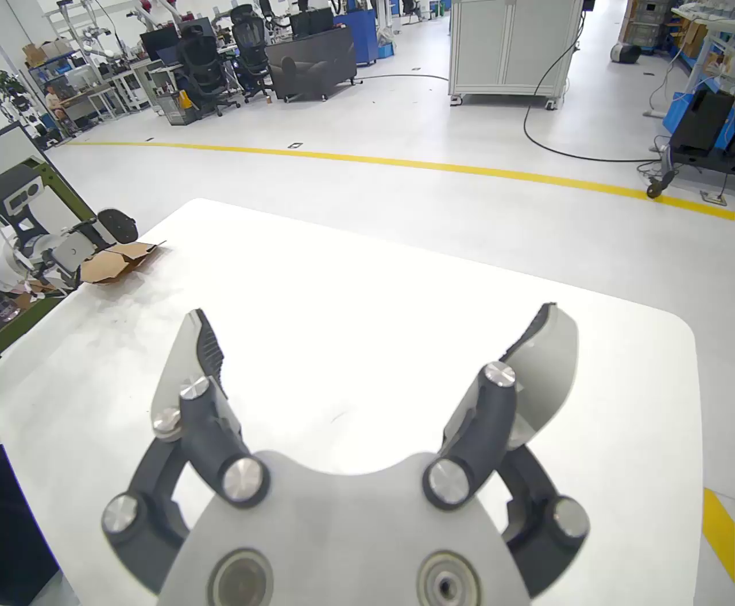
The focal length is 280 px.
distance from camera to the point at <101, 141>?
~339.8 centimeters
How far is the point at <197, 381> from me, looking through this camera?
~8.1 centimeters
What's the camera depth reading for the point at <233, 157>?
~209.0 centimeters
